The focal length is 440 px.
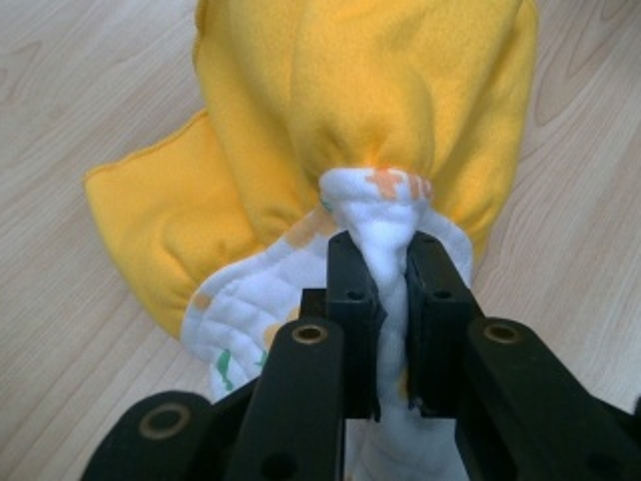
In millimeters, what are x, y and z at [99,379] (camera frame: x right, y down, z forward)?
(-103, 65, 205)

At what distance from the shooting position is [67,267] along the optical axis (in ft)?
0.73

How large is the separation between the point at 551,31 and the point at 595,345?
184 millimetres

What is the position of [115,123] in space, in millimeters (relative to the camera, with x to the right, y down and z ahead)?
(-115, -66, 245)

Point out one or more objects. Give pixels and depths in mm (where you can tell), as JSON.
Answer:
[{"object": "white quilted fabric", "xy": [383, 249], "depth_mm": 87}, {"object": "yellow cloth", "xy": [363, 103]}]

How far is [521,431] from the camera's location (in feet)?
0.17

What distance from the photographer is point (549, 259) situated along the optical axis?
0.701ft

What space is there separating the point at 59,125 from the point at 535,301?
0.27m

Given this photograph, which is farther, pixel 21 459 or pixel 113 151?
pixel 113 151

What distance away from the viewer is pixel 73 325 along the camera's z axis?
21.3cm

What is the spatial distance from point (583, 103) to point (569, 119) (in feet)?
0.05

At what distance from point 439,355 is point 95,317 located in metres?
0.19

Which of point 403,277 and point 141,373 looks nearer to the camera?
point 403,277

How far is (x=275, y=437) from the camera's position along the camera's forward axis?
0.05m

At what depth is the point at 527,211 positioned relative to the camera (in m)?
0.22

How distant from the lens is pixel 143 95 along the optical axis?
0.25m

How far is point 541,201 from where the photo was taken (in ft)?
0.73
